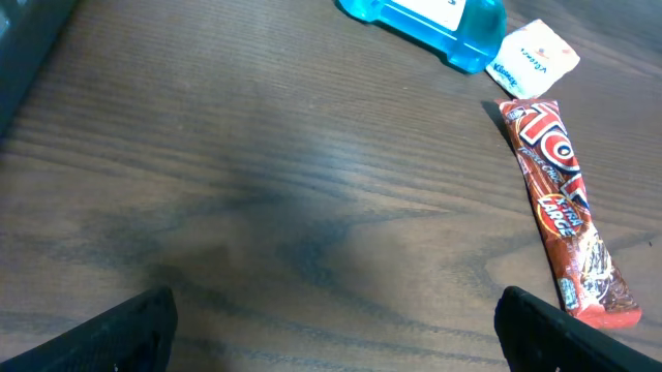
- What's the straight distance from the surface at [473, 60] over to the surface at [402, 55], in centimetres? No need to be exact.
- about 6cm
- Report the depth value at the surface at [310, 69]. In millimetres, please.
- about 238mm
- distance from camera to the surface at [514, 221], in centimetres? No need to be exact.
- about 24cm
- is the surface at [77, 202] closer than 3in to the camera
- no
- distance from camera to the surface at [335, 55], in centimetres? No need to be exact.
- about 25cm
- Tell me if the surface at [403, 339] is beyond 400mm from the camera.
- no
